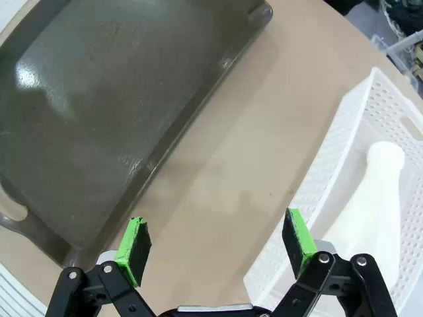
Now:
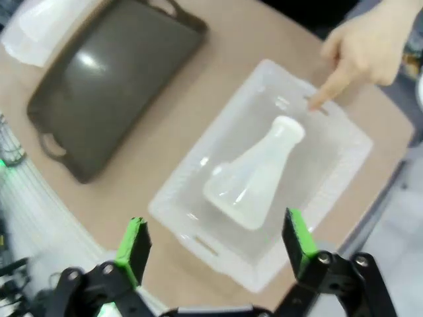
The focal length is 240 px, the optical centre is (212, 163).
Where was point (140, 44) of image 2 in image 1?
[157, 24]
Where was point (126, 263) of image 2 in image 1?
on the gripper
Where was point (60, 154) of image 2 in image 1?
[18, 217]
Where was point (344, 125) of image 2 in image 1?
out of view
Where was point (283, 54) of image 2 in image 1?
[354, 62]
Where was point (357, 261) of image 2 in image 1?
on the gripper
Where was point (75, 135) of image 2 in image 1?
[42, 181]
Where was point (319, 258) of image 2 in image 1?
on the gripper
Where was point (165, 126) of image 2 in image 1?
[221, 161]
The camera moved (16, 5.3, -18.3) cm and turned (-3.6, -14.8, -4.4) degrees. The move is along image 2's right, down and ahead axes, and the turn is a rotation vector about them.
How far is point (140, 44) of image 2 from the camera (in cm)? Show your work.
Match in image 1: (157, 24)
Lens distortion: too large to triangulate
Depth ≈ 43.8 cm
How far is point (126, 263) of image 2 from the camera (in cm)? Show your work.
Match in image 1: it moves with the camera, so can't triangulate
Depth ≈ 10.4 cm
